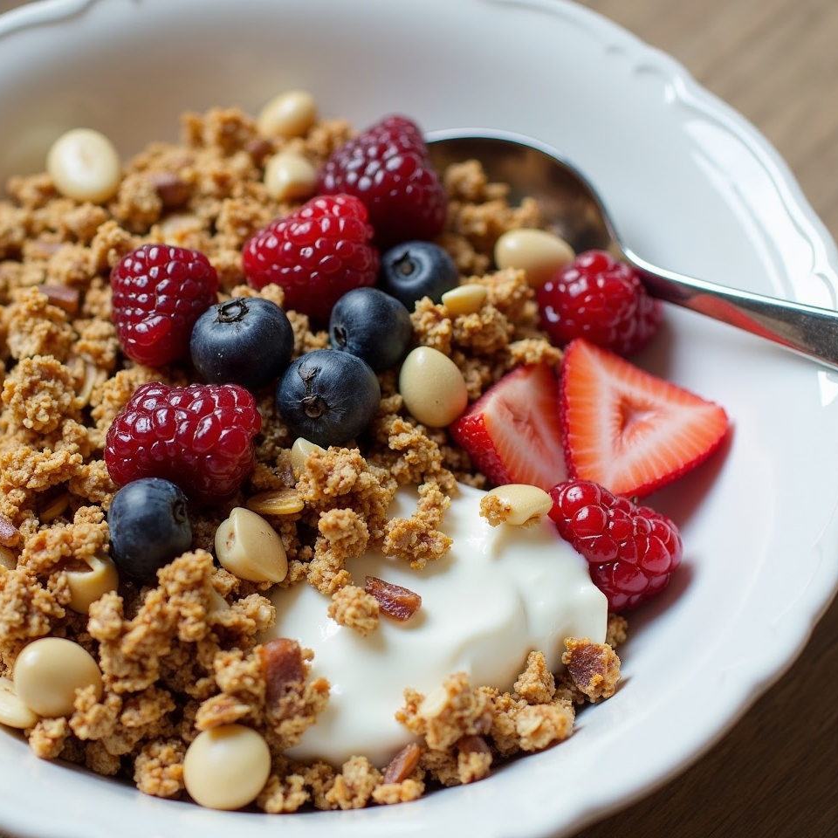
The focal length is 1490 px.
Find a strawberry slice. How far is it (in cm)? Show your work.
Location: (630, 423)
Endpoints: (559, 386), (704, 459)
Size in the image = sqrt((704 - 559)^2 + (459 - 386)^2) = 162 px
Real size ≈ 2.6 cm
Distance from the camera = focal length * real size / size in the image = 1490 * 2.6 / 162 = 23.9 cm
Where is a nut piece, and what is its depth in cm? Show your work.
Location: (226, 766)
Endpoints: (187, 791), (265, 742)
Size in the image = sqrt((265 - 187)^2 + (791 - 742)^2) = 92 px
Real size ≈ 1.2 cm
Distance from the camera = focal length * real size / size in the image = 1490 * 1.2 / 92 = 19.4 cm
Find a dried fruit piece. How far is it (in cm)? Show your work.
Location: (282, 673)
Endpoints: (278, 717), (283, 637)
Size in the image = sqrt((283 - 278)^2 + (717 - 637)^2) = 80 px
Real size ≈ 1.1 cm
Distance from the camera = focal length * real size / size in the image = 1490 * 1.1 / 80 = 20.5 cm
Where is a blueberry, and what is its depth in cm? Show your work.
Location: (327, 397)
Endpoints: (275, 407), (379, 387)
Size in the image = sqrt((379 - 275)^2 + (407 - 387)^2) = 106 px
Real size ≈ 1.5 cm
Distance from the camera = focal length * real size / size in the image = 1490 * 1.5 / 106 = 21.1 cm
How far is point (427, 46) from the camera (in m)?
0.262
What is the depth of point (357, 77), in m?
0.267
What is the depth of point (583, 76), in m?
0.254
